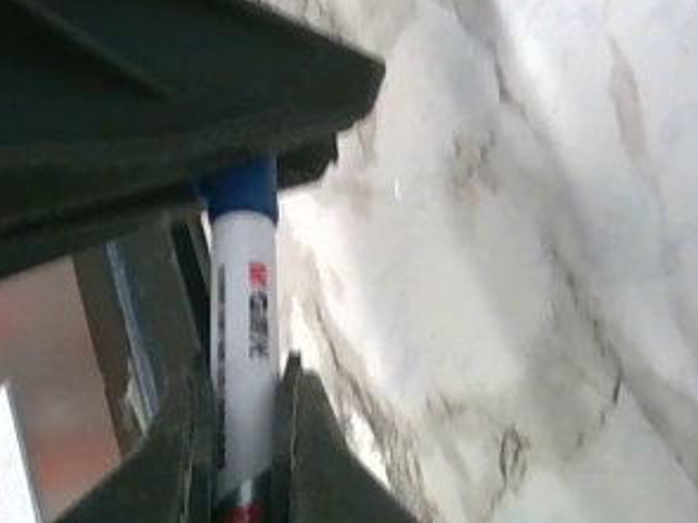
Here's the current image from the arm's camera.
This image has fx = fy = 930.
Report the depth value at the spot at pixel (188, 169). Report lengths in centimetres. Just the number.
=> 14.0
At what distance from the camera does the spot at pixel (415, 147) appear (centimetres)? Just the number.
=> 20.9
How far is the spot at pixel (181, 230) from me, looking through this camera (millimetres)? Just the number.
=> 352
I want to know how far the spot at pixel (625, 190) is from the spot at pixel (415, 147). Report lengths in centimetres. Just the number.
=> 6.0
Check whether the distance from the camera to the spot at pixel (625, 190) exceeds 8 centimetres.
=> yes
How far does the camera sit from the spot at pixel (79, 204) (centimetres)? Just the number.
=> 13.5
